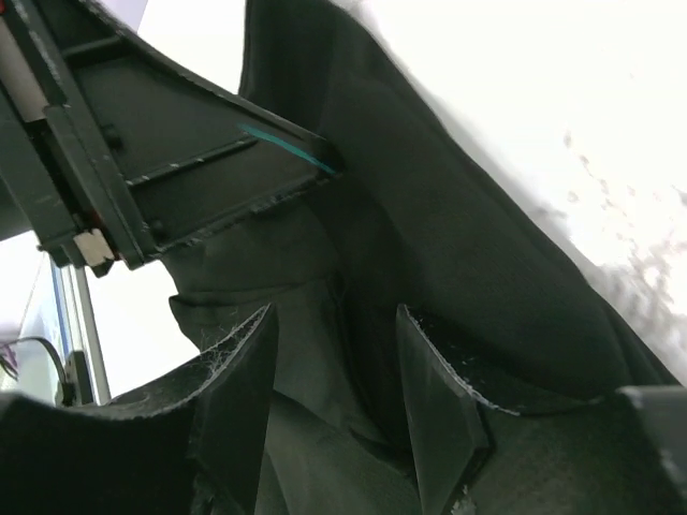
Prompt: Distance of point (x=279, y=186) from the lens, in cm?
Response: about 15.6cm

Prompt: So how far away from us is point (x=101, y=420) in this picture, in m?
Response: about 0.042m

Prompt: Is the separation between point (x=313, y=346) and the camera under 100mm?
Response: no

